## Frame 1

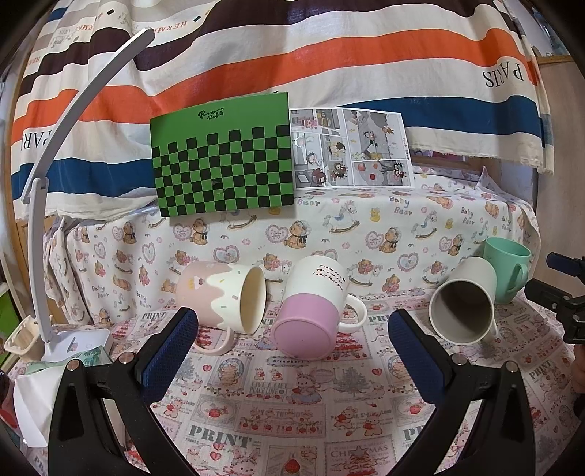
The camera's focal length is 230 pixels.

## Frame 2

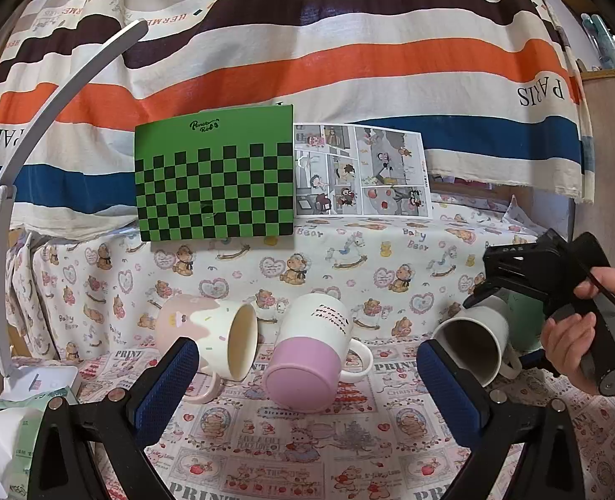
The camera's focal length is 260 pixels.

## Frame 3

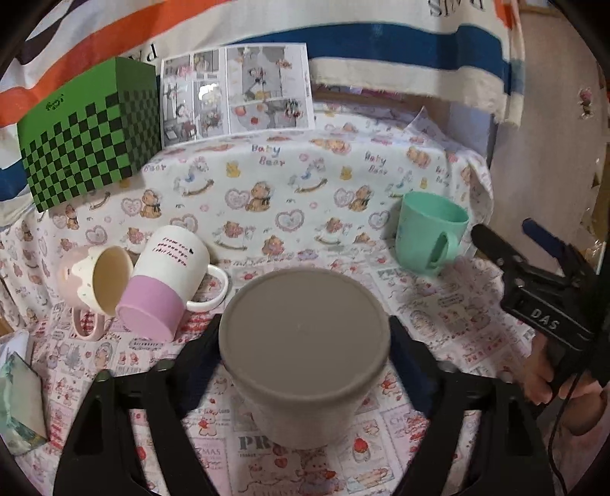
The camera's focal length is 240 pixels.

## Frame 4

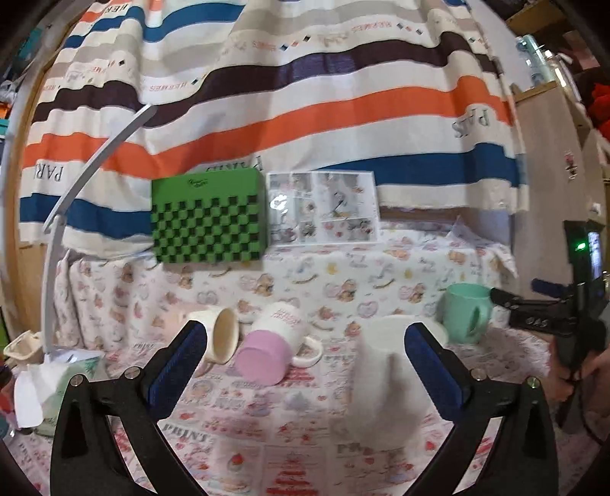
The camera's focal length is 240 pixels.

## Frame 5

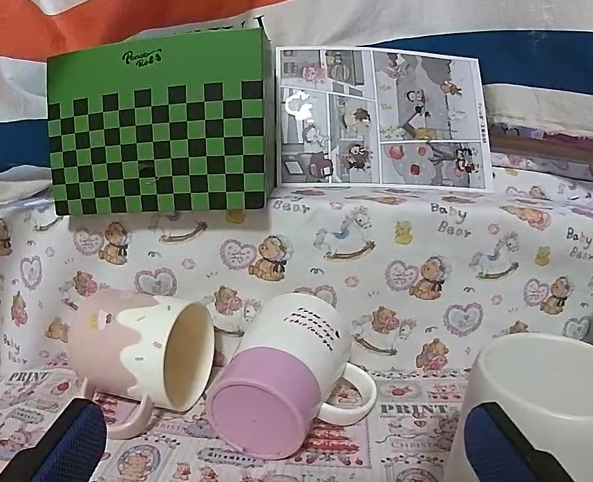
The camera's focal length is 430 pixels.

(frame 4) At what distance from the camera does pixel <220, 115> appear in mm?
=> 350 mm
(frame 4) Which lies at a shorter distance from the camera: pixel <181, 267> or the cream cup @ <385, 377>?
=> the cream cup @ <385, 377>
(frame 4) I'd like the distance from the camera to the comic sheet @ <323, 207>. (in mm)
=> 454 mm
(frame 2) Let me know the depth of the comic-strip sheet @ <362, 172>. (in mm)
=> 374 mm
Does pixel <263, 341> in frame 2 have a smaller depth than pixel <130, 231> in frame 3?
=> nope
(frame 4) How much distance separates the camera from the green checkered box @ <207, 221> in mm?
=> 311 mm
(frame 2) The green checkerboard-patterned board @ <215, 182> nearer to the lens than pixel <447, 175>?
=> yep
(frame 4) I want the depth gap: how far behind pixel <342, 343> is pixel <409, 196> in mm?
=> 66 mm
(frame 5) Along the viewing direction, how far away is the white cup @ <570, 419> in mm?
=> 110 mm
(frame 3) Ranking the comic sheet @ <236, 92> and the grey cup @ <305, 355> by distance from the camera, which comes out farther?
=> the comic sheet
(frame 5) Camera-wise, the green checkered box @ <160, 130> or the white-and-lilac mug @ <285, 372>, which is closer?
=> the white-and-lilac mug
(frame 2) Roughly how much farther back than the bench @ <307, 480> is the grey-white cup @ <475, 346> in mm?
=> 134 mm
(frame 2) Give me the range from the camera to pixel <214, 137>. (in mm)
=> 222 mm
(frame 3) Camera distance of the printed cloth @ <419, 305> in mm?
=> 240 mm
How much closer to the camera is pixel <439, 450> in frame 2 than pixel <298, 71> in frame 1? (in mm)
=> 180 mm
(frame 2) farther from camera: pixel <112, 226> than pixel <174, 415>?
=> yep
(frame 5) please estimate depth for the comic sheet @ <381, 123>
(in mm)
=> 413 mm
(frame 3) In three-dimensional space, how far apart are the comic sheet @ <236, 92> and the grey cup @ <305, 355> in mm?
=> 336 mm
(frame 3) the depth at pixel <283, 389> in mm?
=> 71 mm
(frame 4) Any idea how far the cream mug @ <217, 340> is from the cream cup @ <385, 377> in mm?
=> 239 mm
